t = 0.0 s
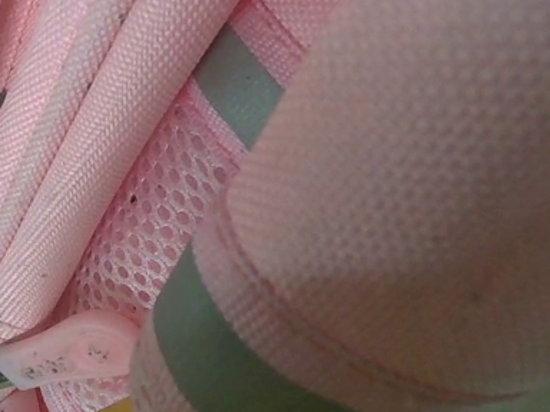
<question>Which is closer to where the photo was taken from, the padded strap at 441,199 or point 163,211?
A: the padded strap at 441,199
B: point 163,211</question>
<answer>A</answer>
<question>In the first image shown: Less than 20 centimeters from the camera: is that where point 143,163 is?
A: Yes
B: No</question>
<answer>A</answer>
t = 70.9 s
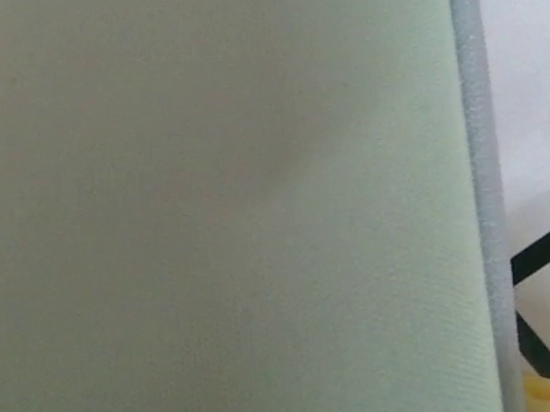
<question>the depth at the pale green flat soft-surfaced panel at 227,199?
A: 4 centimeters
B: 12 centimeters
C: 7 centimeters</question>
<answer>C</answer>
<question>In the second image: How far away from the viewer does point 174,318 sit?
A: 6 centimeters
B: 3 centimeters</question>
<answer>A</answer>
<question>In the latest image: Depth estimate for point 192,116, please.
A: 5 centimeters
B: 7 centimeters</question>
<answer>B</answer>
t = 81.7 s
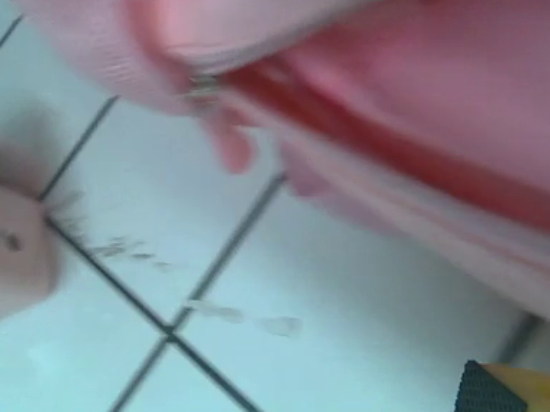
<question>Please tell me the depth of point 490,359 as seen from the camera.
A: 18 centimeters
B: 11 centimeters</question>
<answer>A</answer>
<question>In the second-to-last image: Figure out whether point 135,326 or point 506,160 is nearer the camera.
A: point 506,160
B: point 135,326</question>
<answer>B</answer>
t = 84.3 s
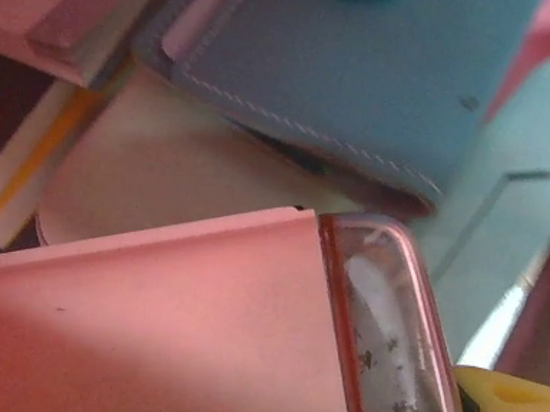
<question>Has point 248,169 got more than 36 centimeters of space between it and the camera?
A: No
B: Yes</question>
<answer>A</answer>
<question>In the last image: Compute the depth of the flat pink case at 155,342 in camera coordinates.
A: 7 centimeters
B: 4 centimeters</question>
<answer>A</answer>
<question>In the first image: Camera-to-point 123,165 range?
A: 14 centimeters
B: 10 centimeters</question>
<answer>B</answer>
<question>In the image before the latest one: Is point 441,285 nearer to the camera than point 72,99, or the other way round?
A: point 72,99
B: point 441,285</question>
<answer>B</answer>
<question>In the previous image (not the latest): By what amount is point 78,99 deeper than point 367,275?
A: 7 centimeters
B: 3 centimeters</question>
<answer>A</answer>
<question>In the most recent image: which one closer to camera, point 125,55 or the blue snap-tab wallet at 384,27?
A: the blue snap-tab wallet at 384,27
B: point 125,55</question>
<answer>A</answer>
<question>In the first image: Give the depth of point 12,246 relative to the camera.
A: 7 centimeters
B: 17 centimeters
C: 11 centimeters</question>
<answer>C</answer>
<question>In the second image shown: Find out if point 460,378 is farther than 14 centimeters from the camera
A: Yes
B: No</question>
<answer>B</answer>
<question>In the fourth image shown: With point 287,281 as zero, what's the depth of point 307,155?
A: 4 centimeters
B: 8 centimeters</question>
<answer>B</answer>
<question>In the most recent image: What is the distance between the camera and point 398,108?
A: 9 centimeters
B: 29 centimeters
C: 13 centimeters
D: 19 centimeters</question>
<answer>C</answer>
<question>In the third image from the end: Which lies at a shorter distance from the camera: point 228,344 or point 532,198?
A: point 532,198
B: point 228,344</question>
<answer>B</answer>
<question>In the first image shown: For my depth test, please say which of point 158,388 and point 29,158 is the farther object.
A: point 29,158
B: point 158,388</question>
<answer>A</answer>
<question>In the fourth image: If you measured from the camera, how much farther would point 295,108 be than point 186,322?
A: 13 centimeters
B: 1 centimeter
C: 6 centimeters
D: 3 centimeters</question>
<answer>C</answer>
